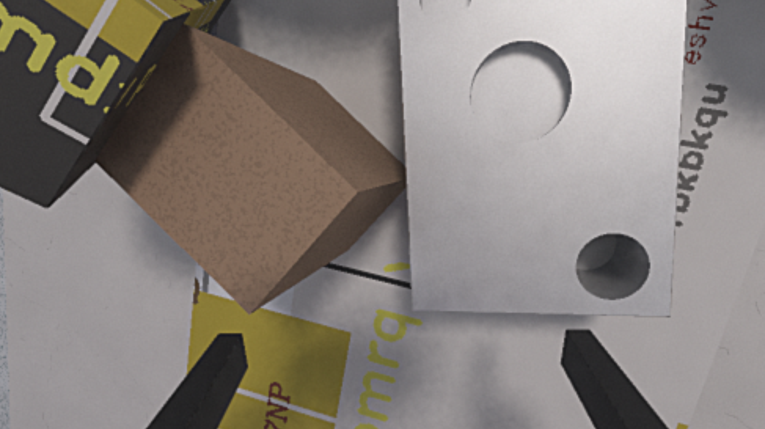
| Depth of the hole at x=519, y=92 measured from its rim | 0.6 cm |
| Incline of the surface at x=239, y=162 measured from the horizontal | 0 degrees |
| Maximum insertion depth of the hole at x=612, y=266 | 3.8 cm |
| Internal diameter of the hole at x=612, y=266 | 2.2 cm |
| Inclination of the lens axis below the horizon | 73 degrees |
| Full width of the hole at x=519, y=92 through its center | 3.1 cm |
